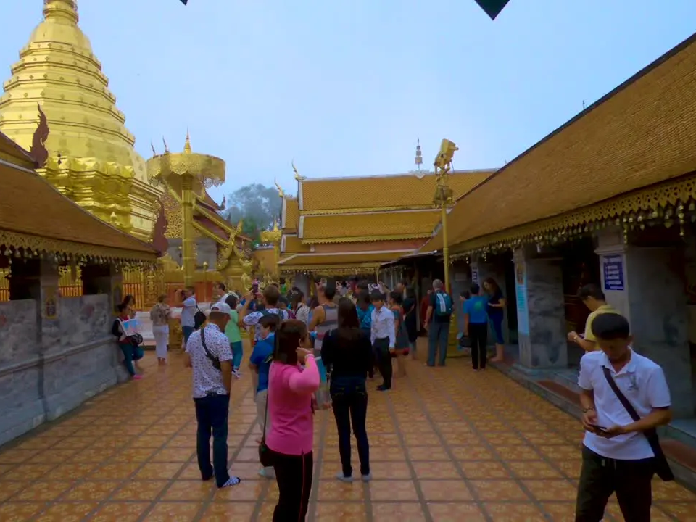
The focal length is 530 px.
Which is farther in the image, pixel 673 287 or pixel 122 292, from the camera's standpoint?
pixel 122 292

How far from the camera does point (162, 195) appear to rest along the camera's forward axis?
22.3 meters

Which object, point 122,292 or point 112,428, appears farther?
point 122,292

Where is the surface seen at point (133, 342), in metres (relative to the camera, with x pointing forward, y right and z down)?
(9.57, -3.98, 1.51)

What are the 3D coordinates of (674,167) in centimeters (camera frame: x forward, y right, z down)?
(423, 247, -71)

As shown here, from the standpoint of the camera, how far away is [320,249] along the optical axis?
23985 mm

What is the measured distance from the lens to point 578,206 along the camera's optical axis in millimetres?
5436

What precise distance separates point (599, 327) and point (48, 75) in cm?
2054

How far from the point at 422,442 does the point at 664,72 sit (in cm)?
552

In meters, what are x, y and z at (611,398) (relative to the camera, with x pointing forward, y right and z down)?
(2.70, 1.29, 0.67)

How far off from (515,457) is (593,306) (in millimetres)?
1676

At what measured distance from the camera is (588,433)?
9.38ft

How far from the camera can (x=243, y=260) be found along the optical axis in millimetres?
19684

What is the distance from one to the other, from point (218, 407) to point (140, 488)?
1.04 meters

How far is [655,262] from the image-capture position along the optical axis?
5578mm

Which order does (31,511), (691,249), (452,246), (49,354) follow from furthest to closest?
1. (452,246)
2. (691,249)
3. (49,354)
4. (31,511)

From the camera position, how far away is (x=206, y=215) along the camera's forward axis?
26017 millimetres

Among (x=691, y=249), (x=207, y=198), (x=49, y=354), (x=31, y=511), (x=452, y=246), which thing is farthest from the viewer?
(x=207, y=198)

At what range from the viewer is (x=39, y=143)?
872 centimetres

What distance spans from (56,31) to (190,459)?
19.3m

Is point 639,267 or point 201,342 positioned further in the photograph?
point 639,267

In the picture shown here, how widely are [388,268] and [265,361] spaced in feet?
58.5

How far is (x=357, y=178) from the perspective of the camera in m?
26.5
